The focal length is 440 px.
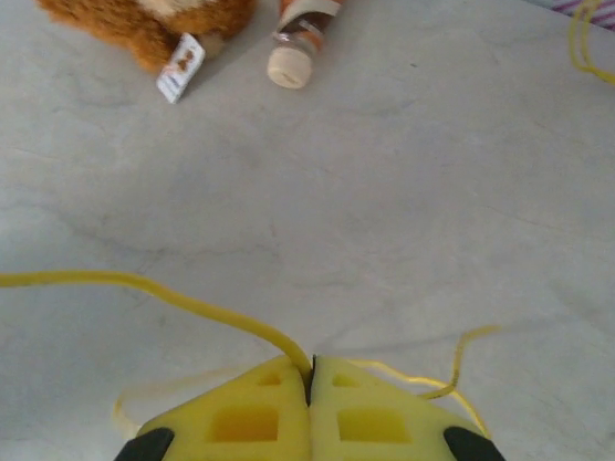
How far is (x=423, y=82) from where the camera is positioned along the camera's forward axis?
1.055 feet

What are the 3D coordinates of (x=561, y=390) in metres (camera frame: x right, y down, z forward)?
(0.139, 0.088, 0.240)

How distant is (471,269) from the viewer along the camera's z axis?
0.889ft

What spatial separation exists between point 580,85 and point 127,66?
374 mm

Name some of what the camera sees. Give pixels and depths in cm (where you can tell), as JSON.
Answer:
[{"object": "bottle", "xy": [310, 2], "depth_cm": 32.0}, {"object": "table", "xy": [396, 207], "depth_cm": 29.5}, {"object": "cables", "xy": [118, 279]}]

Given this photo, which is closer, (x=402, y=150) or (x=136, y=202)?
(x=402, y=150)

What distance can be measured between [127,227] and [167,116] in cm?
10.1

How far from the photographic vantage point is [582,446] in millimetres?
230

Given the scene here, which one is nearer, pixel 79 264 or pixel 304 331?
pixel 304 331

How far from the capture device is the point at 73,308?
0.327 m

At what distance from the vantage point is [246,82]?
0.360 m

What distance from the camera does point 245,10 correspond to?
1.178 feet

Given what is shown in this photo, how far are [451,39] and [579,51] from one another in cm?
8.7

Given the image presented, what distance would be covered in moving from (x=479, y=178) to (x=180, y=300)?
22.0cm

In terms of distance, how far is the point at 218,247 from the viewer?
316 millimetres

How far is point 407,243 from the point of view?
0.936 feet

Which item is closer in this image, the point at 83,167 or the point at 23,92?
the point at 83,167

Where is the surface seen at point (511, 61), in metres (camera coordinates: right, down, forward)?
(0.147, -0.122, 0.310)
